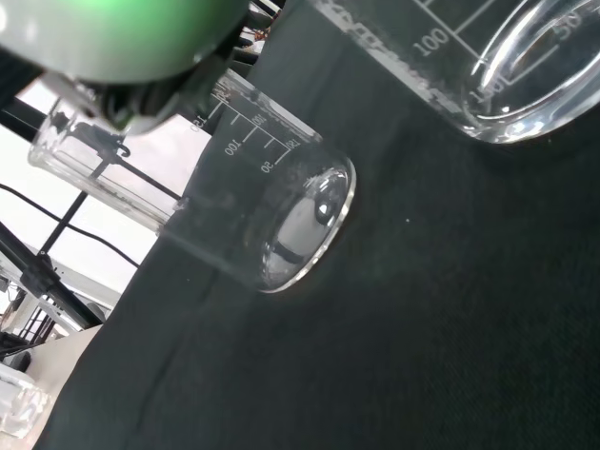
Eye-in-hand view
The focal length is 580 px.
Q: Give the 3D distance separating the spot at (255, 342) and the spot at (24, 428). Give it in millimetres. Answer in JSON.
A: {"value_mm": 451}
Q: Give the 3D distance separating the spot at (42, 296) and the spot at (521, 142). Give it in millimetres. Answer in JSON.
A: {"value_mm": 605}
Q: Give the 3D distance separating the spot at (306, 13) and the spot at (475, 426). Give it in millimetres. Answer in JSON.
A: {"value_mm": 460}
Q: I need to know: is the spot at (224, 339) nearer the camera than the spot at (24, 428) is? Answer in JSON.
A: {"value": true}
